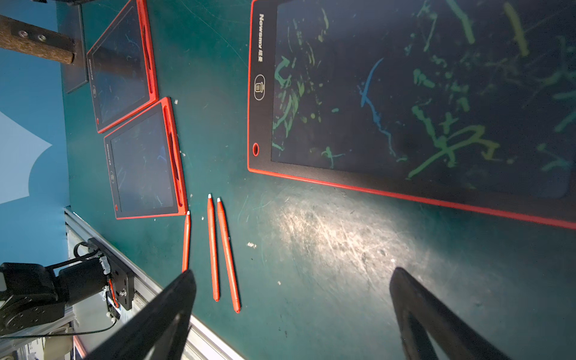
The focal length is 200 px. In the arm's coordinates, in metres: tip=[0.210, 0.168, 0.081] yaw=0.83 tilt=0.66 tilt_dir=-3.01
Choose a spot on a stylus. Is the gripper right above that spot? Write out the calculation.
Stylus: pixel (220, 208)
Where the gripper would land: (338, 233)
Error right in the image ≈ -0.131 m
Error up in the image ≈ 0.002 m
Image right, in the arm's axes = (cos(yaw), sin(yaw)) = (cos(0.83), sin(0.83)) = (0.675, 0.738)
Image up, in the arm's axes = (-sin(yaw), cos(yaw)) = (-0.738, 0.675)
Move = error right × image right + error up × image up = -0.131 × (0.675, 0.738) + 0.002 × (-0.738, 0.675) = (-0.090, -0.095) m
Target = tip + move = (0.210, 0.168) + (-0.090, -0.095) = (0.120, 0.073) m
Length of the move = √((-0.090)² + (-0.095)²) = 0.131 m
Lined up (within 0.02 m)? 0.131 ≥ 0.02, so no
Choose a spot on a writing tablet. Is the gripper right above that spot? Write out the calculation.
Writing tablet: pixel (142, 150)
Where the gripper would land: (338, 233)
Error right in the image ≈ -0.302 m
Error up in the image ≈ 0.063 m
Image right, in the arm's axes = (cos(yaw), sin(yaw)) = (cos(0.83), sin(0.83)) = (0.675, 0.738)
Image up, in the arm's axes = (-sin(yaw), cos(yaw)) = (-0.738, 0.675)
Move = error right × image right + error up × image up = -0.302 × (0.675, 0.738) + 0.063 × (-0.738, 0.675) = (-0.250, -0.180) m
Target = tip + move = (0.210, 0.168) + (-0.250, -0.180) = (-0.040, -0.012) m
Length of the move = √((-0.250)² + (-0.180)²) = 0.308 m
Lined up (within 0.02 m)? 0.308 ≥ 0.02, so no
